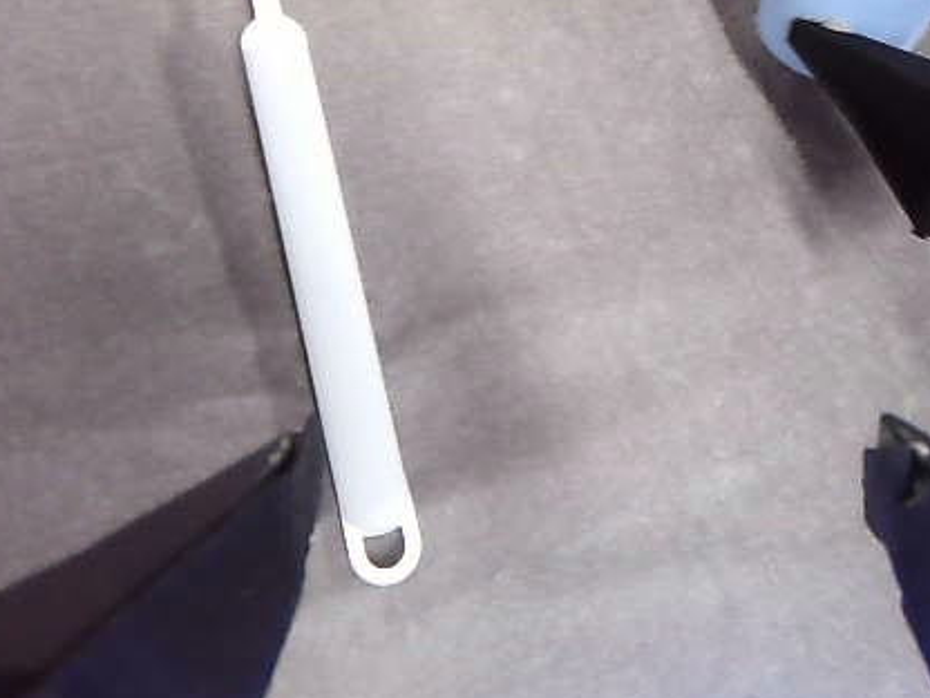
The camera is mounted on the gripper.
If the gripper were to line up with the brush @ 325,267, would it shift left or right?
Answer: Left
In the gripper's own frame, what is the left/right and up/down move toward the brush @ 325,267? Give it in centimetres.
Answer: 8 cm left, 3 cm down
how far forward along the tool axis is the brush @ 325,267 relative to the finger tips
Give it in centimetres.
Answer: ~15 cm
